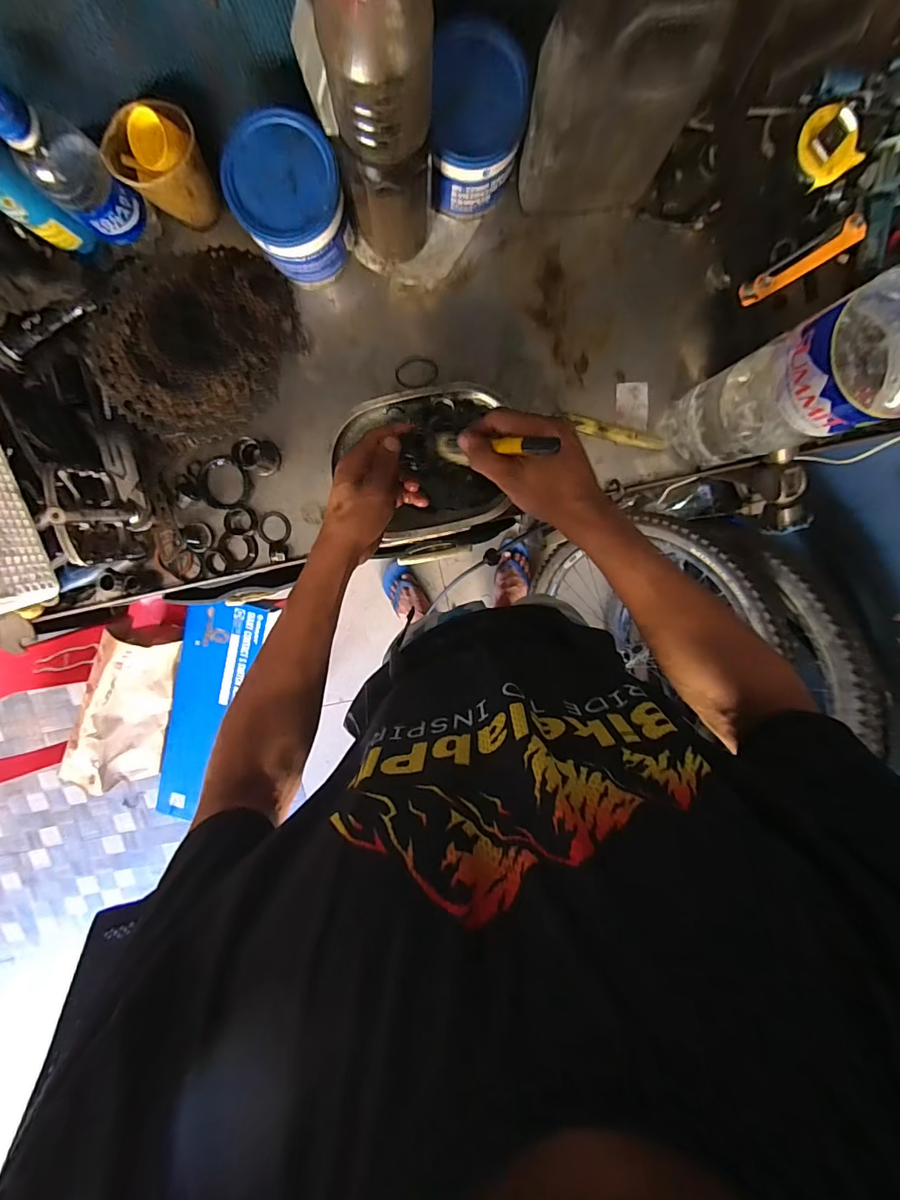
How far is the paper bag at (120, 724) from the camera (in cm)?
91.6
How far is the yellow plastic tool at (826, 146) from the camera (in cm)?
42.3
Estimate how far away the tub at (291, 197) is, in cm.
45.5
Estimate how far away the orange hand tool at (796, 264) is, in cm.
44.0
